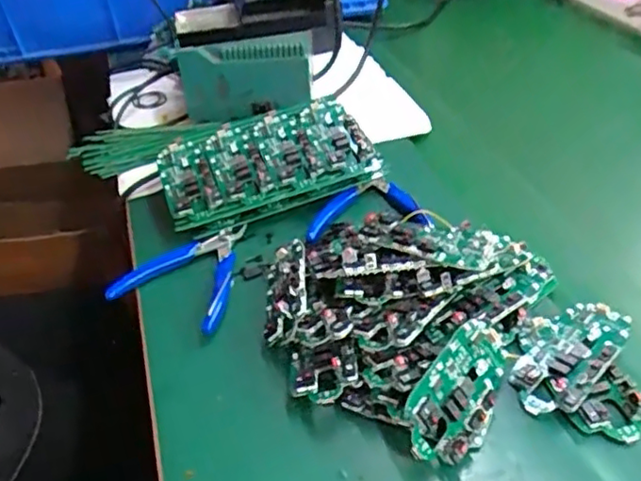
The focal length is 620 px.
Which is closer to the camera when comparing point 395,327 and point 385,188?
point 395,327

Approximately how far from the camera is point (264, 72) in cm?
66.7

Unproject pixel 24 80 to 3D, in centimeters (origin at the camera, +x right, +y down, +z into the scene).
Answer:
(-65.9, -35.5, 133.9)

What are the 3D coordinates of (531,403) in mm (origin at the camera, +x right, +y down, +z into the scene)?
(132, 102, 394)

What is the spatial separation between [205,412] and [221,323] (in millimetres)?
75

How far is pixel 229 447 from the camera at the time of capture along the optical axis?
392 mm

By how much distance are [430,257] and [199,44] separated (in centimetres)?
38.0

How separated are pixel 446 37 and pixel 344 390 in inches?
29.44

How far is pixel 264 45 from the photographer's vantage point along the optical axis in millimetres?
648

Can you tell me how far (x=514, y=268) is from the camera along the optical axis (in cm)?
44.7

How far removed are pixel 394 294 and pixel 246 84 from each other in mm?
346

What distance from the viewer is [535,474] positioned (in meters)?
0.362

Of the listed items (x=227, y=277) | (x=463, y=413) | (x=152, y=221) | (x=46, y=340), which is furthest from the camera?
(x=46, y=340)

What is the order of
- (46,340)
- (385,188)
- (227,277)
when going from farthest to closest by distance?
(46,340) > (385,188) > (227,277)

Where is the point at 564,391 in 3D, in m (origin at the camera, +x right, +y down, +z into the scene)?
(0.149, 0.093, 0.385)

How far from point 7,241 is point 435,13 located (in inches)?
29.52

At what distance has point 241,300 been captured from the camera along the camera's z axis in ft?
1.612

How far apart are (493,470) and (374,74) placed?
533 mm

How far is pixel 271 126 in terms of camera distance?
23.73 inches

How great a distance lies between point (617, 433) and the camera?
37.6cm

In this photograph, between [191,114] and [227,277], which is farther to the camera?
[191,114]

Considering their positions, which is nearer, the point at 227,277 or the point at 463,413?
the point at 463,413
